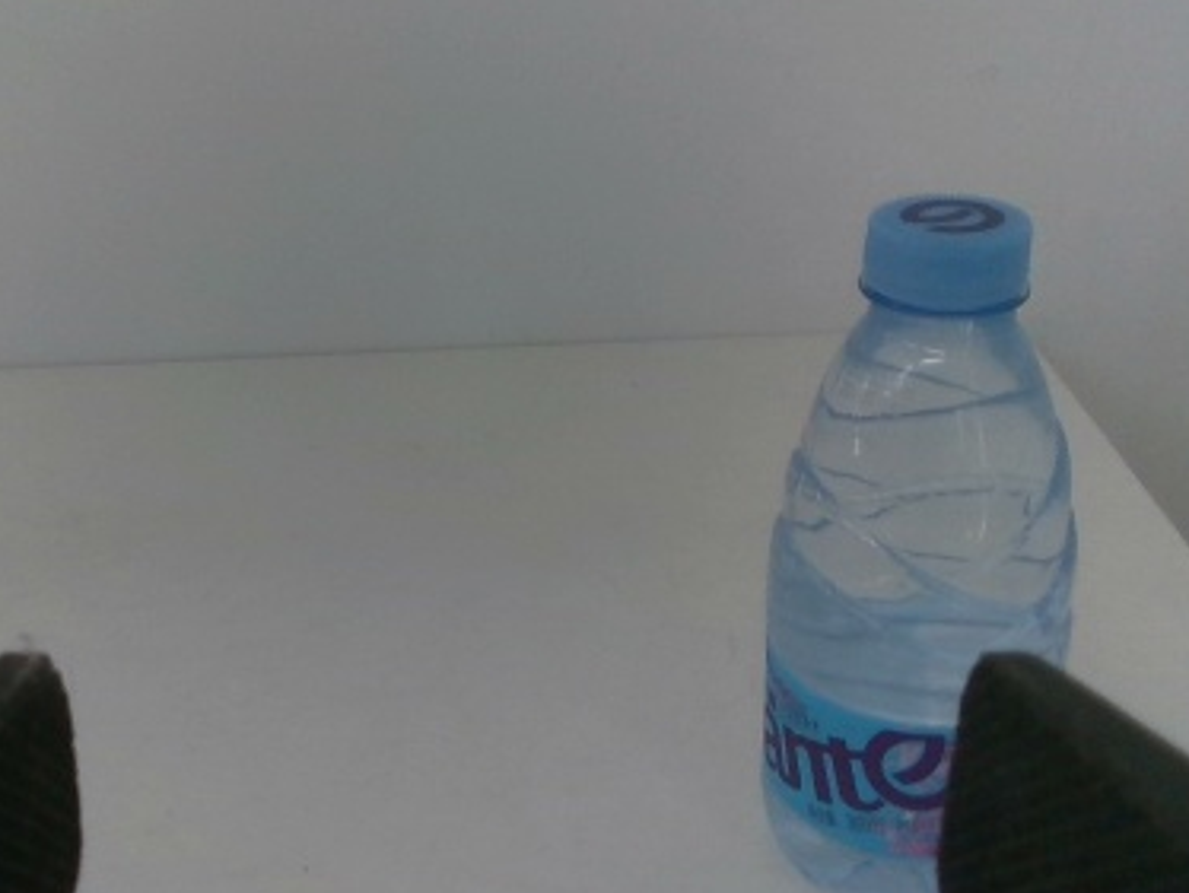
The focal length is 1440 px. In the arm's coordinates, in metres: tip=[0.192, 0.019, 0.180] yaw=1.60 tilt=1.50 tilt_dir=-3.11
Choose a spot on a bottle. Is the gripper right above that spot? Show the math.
Bottle: pixel (926, 538)
Where the gripper would land: below the picture
Gap right in the picture ≈ 0.089 m
Gap up in the picture ≈ 0.155 m
Picture right, in the arm's axes = (cos(yaw), sin(yaw)) = (cos(1.60), sin(1.60)) = (-0.029, 1.000)
Picture up, in the arm's axes = (-sin(yaw), cos(yaw)) = (-1.000, -0.029)
Move = gap right * picture right + gap up * picture up = 0.089 * (-0.029, 1.000) + 0.155 * (-1.000, -0.029) = (-0.158, 0.085) m
New position = tip + move = (0.192, 0.019) + (-0.158, 0.085) = (0.034, 0.104) m
Length of the move = sqrt((-0.158)^2 + 0.085^2) = 0.179 m
Lined up (within 0.02 m)? 0.179 >= 0.02, so no
